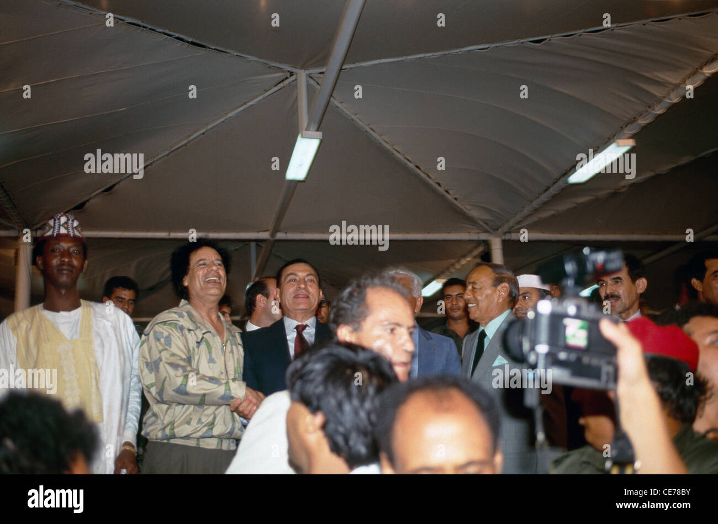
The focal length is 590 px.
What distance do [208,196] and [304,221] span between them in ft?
3.63

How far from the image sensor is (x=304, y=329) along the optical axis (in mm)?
3049

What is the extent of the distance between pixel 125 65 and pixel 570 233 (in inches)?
198

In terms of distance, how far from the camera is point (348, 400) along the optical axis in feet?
3.96

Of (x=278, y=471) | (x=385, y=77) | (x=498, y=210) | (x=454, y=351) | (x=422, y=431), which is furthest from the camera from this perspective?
(x=498, y=210)

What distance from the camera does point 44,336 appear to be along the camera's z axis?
2324 mm

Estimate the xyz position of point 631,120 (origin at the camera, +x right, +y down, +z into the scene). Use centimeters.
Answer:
(205, -107, 440)

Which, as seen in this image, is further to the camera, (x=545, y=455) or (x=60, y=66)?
(x=60, y=66)

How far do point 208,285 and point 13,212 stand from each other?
3396 mm

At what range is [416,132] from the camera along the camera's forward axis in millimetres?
4984

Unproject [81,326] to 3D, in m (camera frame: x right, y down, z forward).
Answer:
(-1.14, 0.27, 2.41)

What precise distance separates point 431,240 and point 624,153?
228cm

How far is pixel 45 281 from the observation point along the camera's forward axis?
8.14ft

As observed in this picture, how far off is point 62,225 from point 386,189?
12.1 feet

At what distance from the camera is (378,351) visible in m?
1.60

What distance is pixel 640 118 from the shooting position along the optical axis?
14.3 feet

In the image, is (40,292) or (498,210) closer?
(40,292)

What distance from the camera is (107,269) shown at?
7305 millimetres

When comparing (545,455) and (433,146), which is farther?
(433,146)

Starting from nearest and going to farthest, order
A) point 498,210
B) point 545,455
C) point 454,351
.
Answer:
1. point 545,455
2. point 454,351
3. point 498,210

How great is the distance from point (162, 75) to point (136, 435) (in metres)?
2.54

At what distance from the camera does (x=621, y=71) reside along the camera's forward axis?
4.02 meters

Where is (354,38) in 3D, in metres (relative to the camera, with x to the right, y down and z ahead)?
(-0.03, -1.45, 3.80)
